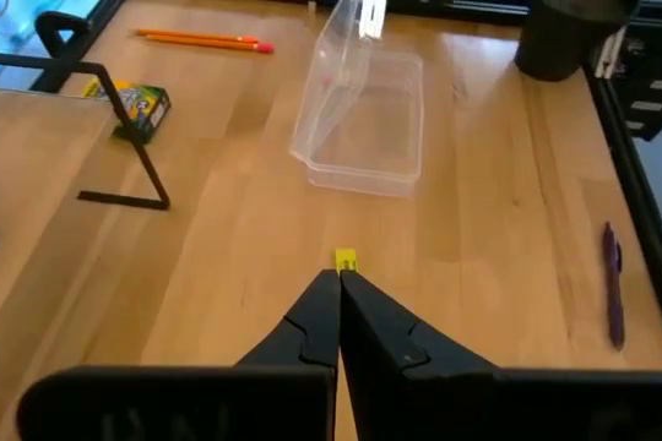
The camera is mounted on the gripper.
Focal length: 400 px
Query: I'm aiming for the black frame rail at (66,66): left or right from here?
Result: Left
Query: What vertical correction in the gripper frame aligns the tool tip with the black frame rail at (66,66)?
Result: 6.5 cm up
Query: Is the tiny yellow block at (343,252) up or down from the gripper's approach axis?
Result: Down
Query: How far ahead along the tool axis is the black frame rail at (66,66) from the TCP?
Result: 20.2 cm
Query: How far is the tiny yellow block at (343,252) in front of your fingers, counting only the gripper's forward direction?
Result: 27.1 cm
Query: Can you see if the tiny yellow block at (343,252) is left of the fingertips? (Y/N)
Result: N
